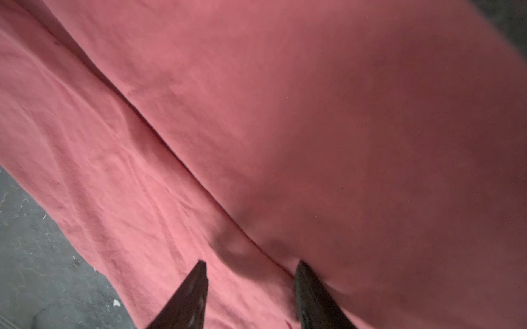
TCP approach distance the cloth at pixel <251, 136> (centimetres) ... 1.7
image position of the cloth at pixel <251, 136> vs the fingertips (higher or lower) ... higher
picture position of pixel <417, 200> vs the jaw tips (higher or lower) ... higher
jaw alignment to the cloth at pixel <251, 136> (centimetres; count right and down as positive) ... [+0.1, -6.1]
